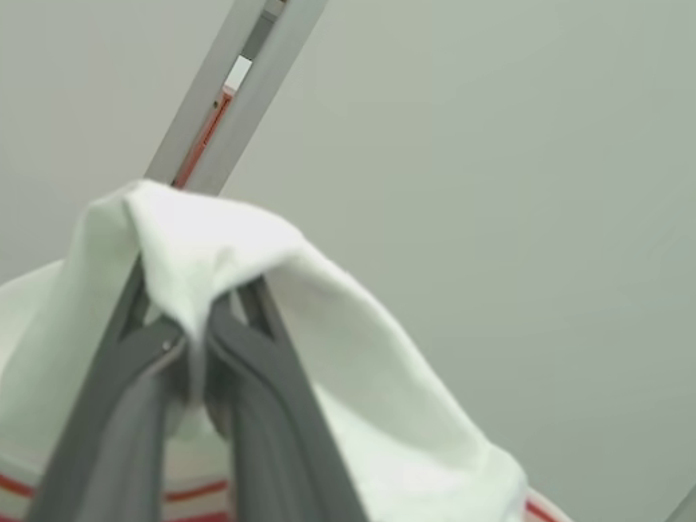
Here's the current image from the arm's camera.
1. the spot at (468, 43) further than 1 m from cam
(A) No
(B) Yes
A
2. please estimate depth for the spot at (490, 379)
(A) 0.980 m
(B) 0.187 m
(C) 0.564 m
(D) 0.324 m
A
3. What is the depth value of the spot at (7, 43)?
(A) 0.279 m
(B) 2.425 m
(C) 0.574 m
(D) 1.180 m
C
4. Pick the farther one: the spot at (260, 12) or the spot at (614, 371).
(A) the spot at (614, 371)
(B) the spot at (260, 12)
A
5. Checking: how far is the spot at (326, 109) from my camera right now?
(A) 3.306 m
(B) 0.731 m
(C) 1.999 m
(D) 1.209 m
B
6. Estimate the distance from the camera to the spot at (679, 340).
(A) 1.094 m
(B) 0.368 m
(C) 0.634 m
(D) 1.886 m
A
7. How far off is the spot at (326, 109) from the spot at (468, 43)?
(A) 0.114 m
(B) 0.270 m
(C) 0.176 m
(D) 0.414 m
C
8. Not the pixel distance, the real one: how far is the spot at (614, 371) from the spot at (7, 43)?
(A) 0.925 m
(B) 0.450 m
(C) 0.219 m
(D) 0.106 m
A
